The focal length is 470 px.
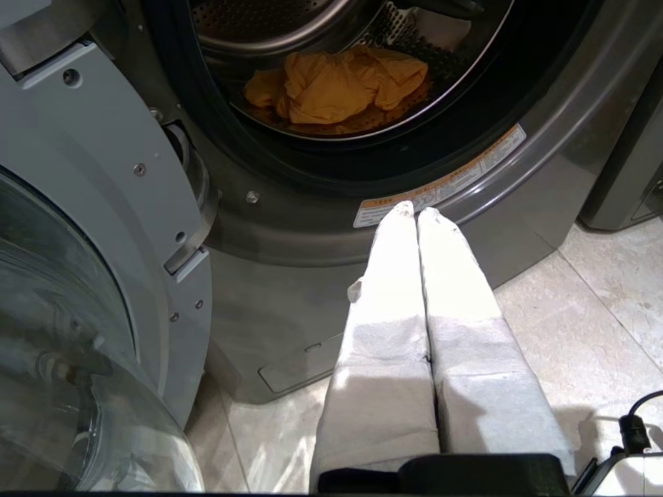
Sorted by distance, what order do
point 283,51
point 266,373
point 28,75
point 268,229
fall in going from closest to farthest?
point 28,75 < point 268,229 < point 266,373 < point 283,51

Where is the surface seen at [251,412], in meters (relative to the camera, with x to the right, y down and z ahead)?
(-0.134, 0.277, 0.795)

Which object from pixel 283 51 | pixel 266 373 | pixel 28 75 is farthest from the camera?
pixel 283 51

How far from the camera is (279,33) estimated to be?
2.721 feet

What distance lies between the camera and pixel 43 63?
225mm

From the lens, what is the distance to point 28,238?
0.25 metres

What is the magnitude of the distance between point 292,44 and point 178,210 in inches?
24.64

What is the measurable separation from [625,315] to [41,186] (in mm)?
883

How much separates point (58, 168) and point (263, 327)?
0.36m

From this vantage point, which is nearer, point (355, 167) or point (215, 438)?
point (355, 167)

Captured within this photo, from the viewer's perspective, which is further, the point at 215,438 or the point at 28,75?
the point at 215,438

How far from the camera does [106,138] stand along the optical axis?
0.827ft

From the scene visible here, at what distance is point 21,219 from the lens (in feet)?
0.80

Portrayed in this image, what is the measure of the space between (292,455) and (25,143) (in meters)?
0.65

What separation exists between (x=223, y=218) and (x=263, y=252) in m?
0.06

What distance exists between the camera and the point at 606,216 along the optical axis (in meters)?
0.84

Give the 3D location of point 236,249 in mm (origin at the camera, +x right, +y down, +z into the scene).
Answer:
(-88, 1, 450)

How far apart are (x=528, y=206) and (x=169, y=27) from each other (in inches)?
21.18

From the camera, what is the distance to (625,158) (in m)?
0.71

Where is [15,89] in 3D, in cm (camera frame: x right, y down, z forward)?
(-13.7, -6.9, 21.6)

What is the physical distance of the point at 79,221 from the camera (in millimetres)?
260

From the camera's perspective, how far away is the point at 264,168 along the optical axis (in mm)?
424

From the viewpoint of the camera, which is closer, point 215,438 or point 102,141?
point 102,141
